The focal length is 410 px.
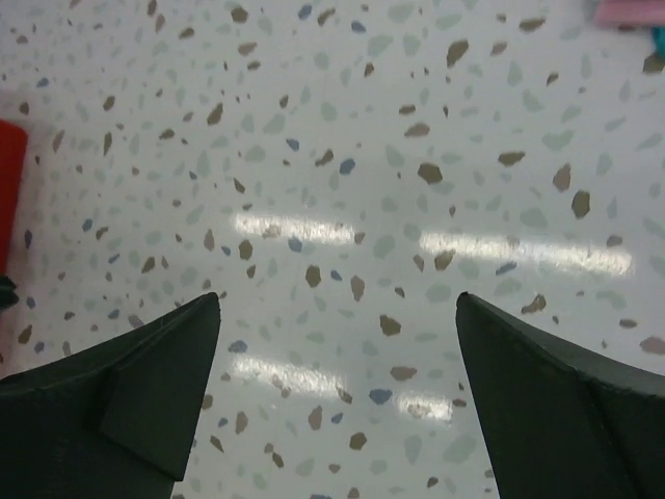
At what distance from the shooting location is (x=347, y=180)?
0.352 meters

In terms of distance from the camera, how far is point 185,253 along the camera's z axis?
1.298 feet

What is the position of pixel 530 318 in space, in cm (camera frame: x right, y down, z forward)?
(14.0, 4.6, 30.1)

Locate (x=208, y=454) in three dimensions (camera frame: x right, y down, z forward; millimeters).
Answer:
(-121, 182, 371)

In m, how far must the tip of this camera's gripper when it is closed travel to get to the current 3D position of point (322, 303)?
0.202

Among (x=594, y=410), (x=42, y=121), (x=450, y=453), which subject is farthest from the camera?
(x=42, y=121)

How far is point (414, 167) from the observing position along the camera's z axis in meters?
0.335

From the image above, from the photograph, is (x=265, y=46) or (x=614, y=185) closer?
(x=614, y=185)

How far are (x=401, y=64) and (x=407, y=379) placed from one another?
261 mm

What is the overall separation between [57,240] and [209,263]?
0.201 m

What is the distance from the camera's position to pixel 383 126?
346 mm

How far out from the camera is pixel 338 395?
0.340 metres

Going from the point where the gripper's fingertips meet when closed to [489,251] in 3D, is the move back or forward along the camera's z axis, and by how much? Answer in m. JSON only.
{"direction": "forward", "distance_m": 0.163}

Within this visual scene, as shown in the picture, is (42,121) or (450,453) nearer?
(450,453)

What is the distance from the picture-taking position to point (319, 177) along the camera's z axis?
14.17 inches

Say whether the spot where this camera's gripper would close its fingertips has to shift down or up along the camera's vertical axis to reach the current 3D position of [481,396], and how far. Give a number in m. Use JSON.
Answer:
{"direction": "down", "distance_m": 0.025}

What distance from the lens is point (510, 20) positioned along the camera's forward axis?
0.321 metres

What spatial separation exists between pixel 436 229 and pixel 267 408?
211 mm

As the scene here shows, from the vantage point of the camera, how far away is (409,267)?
0.330m

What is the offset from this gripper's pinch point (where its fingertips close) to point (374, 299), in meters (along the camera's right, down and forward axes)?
(0.029, 0.018, 0.187)

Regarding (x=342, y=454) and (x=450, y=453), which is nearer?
(x=450, y=453)

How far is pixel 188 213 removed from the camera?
39.8cm

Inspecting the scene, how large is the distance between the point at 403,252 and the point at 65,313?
368 mm

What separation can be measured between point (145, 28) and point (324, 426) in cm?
44.3

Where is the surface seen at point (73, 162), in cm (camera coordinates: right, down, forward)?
(-29.8, -10.4, 45.0)

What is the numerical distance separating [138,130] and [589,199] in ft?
1.391

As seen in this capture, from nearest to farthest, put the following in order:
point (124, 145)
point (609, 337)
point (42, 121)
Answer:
point (609, 337), point (124, 145), point (42, 121)
